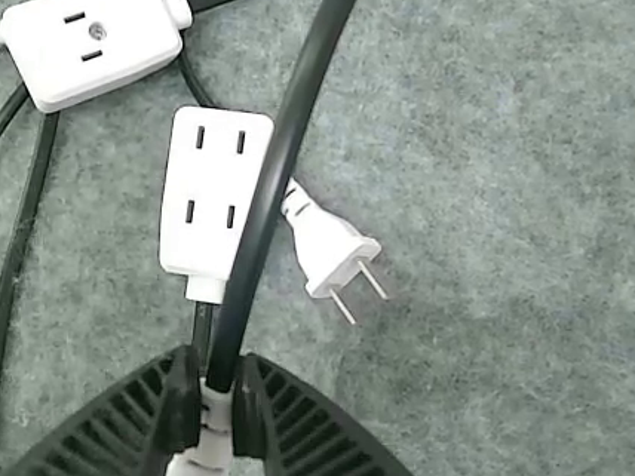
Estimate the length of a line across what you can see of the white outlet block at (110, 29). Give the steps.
Physical size ≈ 5.7 cm
Edge pixels: (16, 65), (186, 2)
Size in the image = √((186 − 16)² + (65 − 2)²) = 181 px
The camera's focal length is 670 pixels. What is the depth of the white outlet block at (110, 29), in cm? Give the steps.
Distance from the camera = focal length × physical size ÷ size in the image = 670 × 5.7 ÷ 181 = 21.1 cm
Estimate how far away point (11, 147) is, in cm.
22.5
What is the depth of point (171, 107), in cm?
22.7
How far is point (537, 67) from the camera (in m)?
0.23
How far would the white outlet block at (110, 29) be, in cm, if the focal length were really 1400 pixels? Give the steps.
Distance from the camera = focal length × physical size ÷ size in the image = 1400 × 5.7 ÷ 181 = 44.1 cm
